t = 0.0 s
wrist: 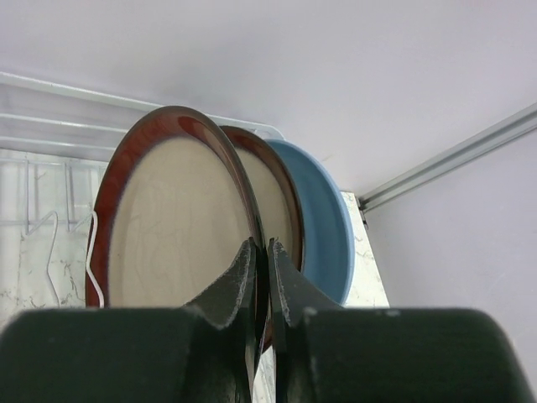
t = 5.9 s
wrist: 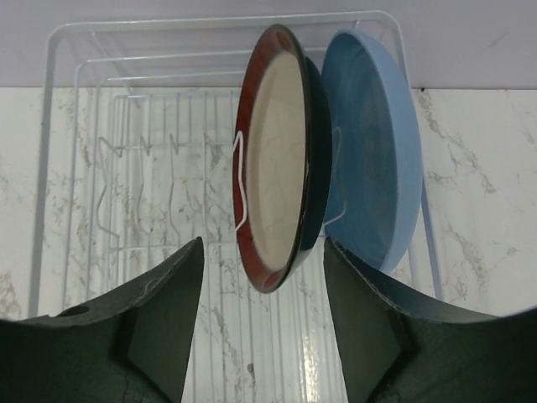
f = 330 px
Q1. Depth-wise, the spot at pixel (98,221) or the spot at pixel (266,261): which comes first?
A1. the spot at pixel (266,261)

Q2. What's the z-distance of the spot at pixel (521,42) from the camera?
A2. 32.7 cm

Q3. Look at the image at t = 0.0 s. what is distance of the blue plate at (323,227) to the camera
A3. 26.2 cm

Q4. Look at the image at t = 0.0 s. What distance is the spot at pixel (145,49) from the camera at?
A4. 25.1 cm

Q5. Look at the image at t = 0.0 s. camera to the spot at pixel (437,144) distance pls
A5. 52.6 cm

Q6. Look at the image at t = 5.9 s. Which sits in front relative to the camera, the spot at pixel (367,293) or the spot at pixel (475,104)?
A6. the spot at pixel (367,293)

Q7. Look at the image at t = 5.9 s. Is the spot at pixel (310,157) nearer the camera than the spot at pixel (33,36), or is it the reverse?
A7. the spot at pixel (310,157)

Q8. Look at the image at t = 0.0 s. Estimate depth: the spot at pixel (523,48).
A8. 34.6 cm

